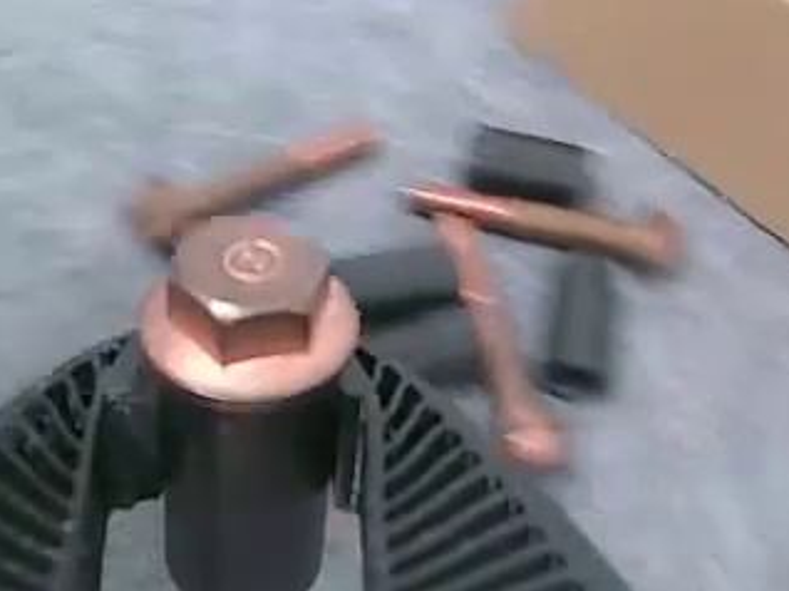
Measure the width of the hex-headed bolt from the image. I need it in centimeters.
1.6 centimeters.
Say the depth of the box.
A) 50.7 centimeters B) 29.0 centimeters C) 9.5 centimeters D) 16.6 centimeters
B
